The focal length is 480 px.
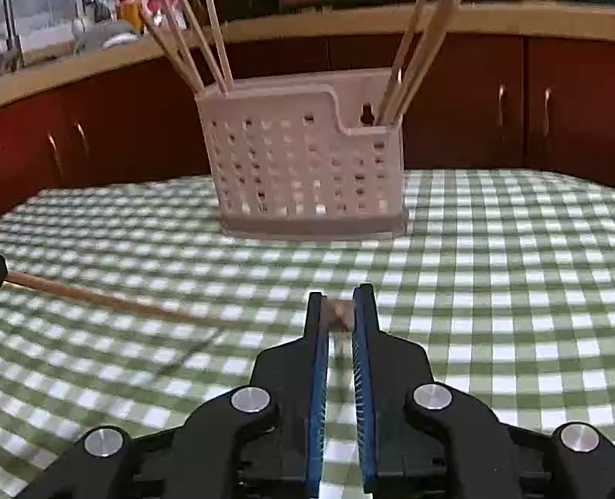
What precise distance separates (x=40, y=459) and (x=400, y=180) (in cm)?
36.1

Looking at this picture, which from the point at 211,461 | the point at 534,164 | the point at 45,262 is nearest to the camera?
the point at 211,461

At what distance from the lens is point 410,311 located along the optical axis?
0.338 m

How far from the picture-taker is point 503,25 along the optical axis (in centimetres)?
58.1

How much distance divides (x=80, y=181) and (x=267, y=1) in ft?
2.052

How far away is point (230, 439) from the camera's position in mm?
72

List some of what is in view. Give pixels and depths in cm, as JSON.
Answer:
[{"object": "pink utensil basket", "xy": [306, 164], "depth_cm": 41.1}, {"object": "worktop", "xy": [604, 287], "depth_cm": 31.6}]

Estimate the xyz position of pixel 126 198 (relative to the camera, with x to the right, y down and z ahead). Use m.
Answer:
(-0.247, -0.065, 0.614)

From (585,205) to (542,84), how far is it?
0.880 ft

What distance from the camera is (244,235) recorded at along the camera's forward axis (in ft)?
1.547

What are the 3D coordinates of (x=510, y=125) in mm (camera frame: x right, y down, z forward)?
(312, -186, 666)

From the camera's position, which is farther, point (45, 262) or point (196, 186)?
point (196, 186)

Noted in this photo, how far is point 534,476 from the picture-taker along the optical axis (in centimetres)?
6.3

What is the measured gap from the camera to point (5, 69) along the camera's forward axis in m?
1.007

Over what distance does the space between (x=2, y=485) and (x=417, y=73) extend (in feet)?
1.339

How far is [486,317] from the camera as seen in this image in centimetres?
31.9

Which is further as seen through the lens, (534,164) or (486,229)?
(534,164)

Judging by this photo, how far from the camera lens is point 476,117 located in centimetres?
69.4
